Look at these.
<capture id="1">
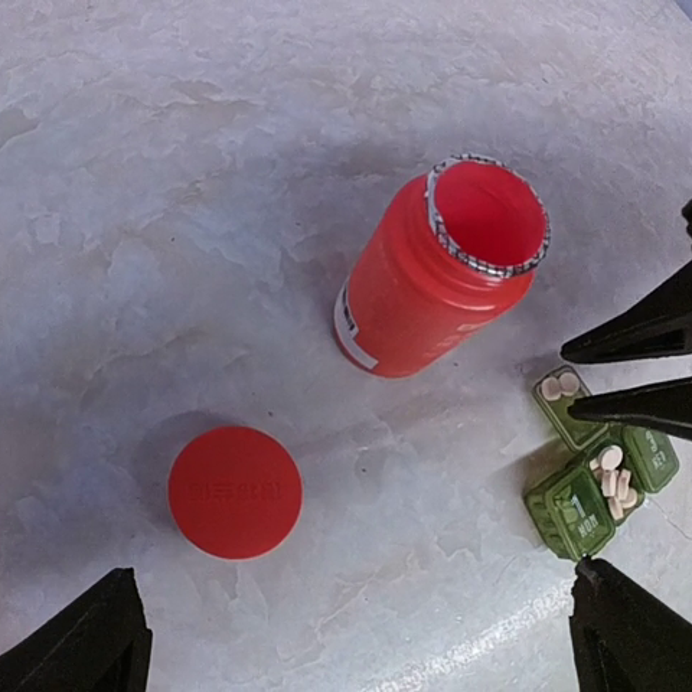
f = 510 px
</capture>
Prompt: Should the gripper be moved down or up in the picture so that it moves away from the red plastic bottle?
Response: down

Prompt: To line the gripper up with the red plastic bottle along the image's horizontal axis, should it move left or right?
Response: right

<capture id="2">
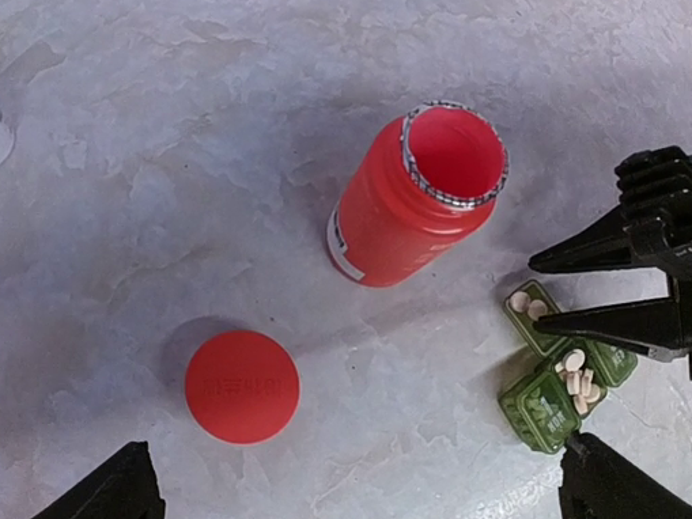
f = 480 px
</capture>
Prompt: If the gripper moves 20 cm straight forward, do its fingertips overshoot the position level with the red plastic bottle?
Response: yes

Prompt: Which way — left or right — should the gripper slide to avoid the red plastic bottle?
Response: left

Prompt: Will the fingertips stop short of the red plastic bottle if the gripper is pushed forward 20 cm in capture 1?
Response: no

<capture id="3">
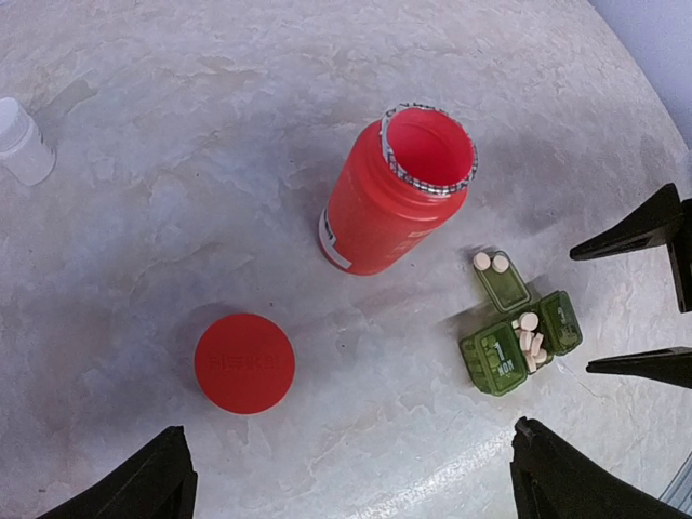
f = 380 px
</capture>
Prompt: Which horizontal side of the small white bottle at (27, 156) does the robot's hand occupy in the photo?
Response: right

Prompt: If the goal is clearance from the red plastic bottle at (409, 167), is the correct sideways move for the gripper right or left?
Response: left

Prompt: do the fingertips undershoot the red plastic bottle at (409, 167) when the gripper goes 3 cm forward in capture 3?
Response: yes

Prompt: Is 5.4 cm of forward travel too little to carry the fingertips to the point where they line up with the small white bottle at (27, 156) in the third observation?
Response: yes

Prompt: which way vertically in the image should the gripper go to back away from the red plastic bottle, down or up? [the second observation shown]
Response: down

